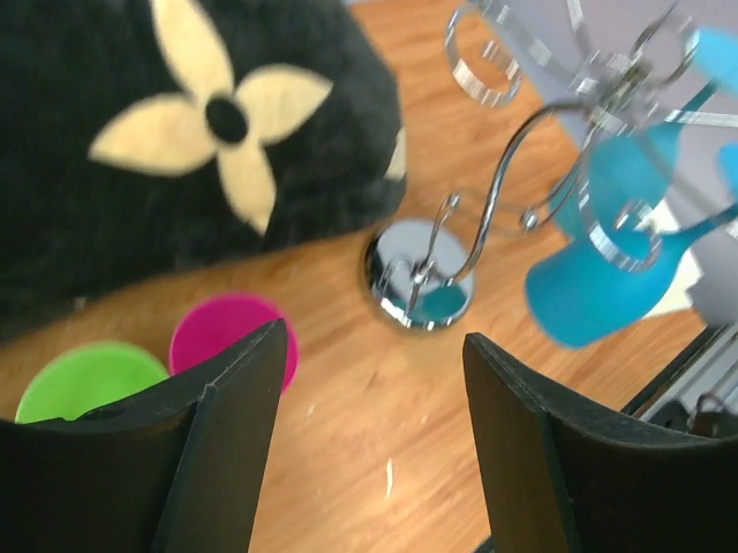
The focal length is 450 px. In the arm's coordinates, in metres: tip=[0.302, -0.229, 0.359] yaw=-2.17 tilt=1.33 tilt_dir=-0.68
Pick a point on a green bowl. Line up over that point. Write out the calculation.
Green bowl: pixel (98, 373)
Spot straight below the gripper: (274, 437)
Gap right in the picture ≈ -0.129 m
Gap up in the picture ≈ 0.017 m
Picture right, in the arm's axes = (cos(yaw), sin(yaw)) = (cos(-2.17), sin(-2.17)) = (-0.564, -0.826)
Picture up, in the arm's axes = (-sin(yaw), cos(yaw)) = (0.826, -0.564)
Move = gap right × picture right + gap up × picture up = -0.129 × (-0.564, -0.826) + 0.017 × (0.826, -0.564) = (0.087, 0.097) m
New position = tip + move = (0.302, -0.229) + (0.087, 0.097) = (0.389, -0.132) m
Length of the move = √(0.087² + 0.097²) = 0.130 m
Already lined up (within 0.02 m)? 0.130 ≥ 0.02, so no
